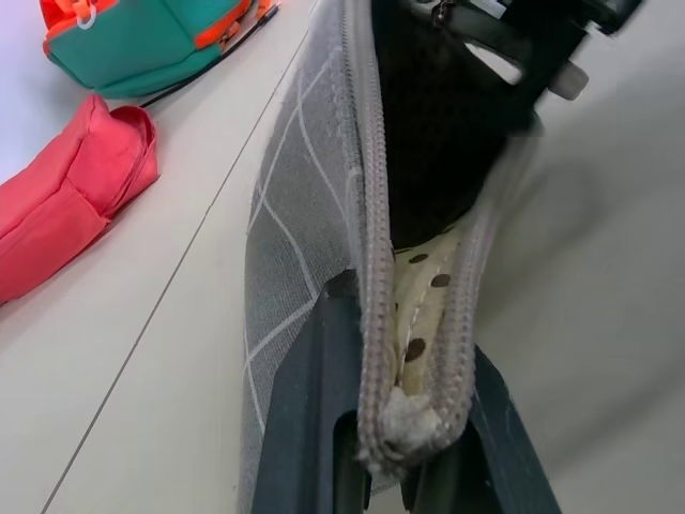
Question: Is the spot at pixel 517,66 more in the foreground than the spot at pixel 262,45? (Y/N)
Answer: Y

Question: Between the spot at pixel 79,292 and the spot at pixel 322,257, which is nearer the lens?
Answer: the spot at pixel 322,257

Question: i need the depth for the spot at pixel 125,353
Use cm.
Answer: about 26.3 cm

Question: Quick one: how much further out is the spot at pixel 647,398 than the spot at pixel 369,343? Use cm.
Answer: about 5.4 cm

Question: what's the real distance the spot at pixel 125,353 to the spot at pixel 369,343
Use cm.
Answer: about 24.7 cm

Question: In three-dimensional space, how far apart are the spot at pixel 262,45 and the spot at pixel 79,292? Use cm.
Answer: about 32.9 cm

